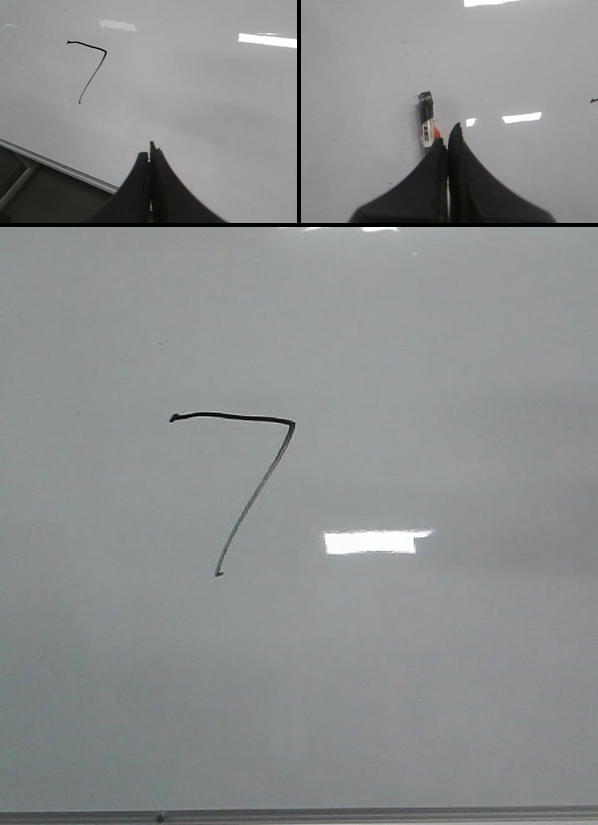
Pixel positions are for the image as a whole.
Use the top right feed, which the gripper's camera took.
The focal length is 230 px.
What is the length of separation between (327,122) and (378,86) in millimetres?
95

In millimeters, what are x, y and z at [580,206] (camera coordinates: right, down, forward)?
(186, 151, 327)

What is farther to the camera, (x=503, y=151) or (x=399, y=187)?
(x=503, y=151)

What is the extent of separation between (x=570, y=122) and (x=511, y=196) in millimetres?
321

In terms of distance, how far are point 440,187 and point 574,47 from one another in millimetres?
367

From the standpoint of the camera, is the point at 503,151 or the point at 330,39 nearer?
the point at 503,151

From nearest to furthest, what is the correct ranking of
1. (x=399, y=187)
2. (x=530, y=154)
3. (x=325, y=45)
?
(x=399, y=187), (x=530, y=154), (x=325, y=45)

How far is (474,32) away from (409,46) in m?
0.106

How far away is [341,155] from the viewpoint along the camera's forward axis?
0.346 m

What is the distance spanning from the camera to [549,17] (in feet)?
1.209

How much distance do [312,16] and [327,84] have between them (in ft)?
0.394

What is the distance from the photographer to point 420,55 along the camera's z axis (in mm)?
364

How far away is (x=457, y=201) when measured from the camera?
0.258 feet

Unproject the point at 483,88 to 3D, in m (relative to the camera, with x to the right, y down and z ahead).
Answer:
(0.053, -0.019, 0.356)

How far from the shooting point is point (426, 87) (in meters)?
0.357

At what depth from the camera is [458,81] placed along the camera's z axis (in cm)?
35.8

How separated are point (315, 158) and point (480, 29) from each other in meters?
0.322

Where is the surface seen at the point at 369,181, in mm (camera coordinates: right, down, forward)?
(-119, 120, 340)

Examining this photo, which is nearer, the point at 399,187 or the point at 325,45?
the point at 399,187

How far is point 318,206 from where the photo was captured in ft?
1.106

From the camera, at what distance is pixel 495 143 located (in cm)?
34.5

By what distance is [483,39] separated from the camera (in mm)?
366

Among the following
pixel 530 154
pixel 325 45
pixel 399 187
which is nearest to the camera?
pixel 399 187
